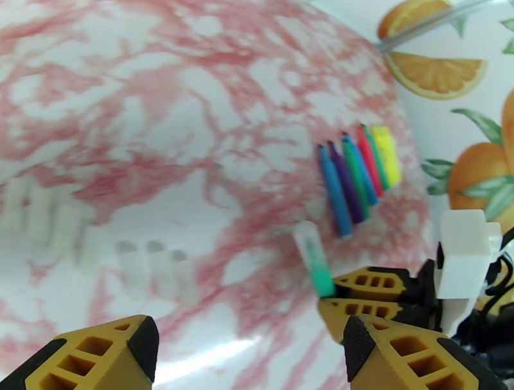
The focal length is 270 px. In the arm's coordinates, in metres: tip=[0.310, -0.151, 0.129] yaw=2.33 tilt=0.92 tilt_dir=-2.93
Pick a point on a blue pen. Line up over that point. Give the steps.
Blue pen: pixel (336, 195)
Where the gripper would land: (160, 298)
Gap right in the image ≈ 0.205 m
Gap up in the image ≈ 0.111 m
Image right, in the arm's axes = (cos(yaw), sin(yaw)) = (cos(2.33), sin(2.33)) = (-0.688, 0.725)
Image up, in the arm's axes = (-sin(yaw), cos(yaw)) = (-0.725, -0.688)
Move = gap right · image right + gap up · image up = 0.205 · (-0.688, 0.725) + 0.111 · (-0.725, -0.688) = (-0.222, 0.072) m
New position = tip + move = (0.310, -0.151) + (-0.222, 0.072) = (0.088, -0.079) m
Distance to move = √((-0.222)² + 0.072²) = 0.233 m
Lined up already (within 0.02 m)? 0.233 ≥ 0.02, so no
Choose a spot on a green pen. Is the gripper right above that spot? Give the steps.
Green pen: pixel (352, 163)
Where the gripper would land: (160, 298)
Gap right in the image ≈ 0.249 m
Gap up in the image ≈ 0.166 m
Image right, in the arm's axes = (cos(yaw), sin(yaw)) = (cos(2.33), sin(2.33)) = (-0.688, 0.725)
Image up, in the arm's axes = (-sin(yaw), cos(yaw)) = (-0.725, -0.688)
Move = gap right · image right + gap up · image up = 0.249 · (-0.688, 0.725) + 0.166 · (-0.725, -0.688) = (-0.292, 0.066) m
New position = tip + move = (0.310, -0.151) + (-0.292, 0.066) = (0.018, -0.085) m
Distance to move = √((-0.292)² + 0.066²) = 0.299 m
Lined up (within 0.02 m)? 0.299 ≥ 0.02, so no
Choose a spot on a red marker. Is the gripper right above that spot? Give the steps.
Red marker: pixel (365, 148)
Where the gripper would land: (160, 298)
Gap right in the image ≈ 0.296 m
Gap up in the image ≈ 0.204 m
Image right, in the arm's axes = (cos(yaw), sin(yaw)) = (cos(2.33), sin(2.33)) = (-0.688, 0.725)
Image up, in the arm's axes = (-sin(yaw), cos(yaw)) = (-0.725, -0.688)
Move = gap right · image right + gap up · image up = 0.296 · (-0.688, 0.725) + 0.204 · (-0.725, -0.688) = (-0.352, 0.074) m
New position = tip + move = (0.310, -0.151) + (-0.352, 0.074) = (-0.042, -0.077) m
Distance to move = √((-0.352)² + 0.074²) = 0.360 m
Lined up (within 0.02 m)? 0.360 ≥ 0.02, so no
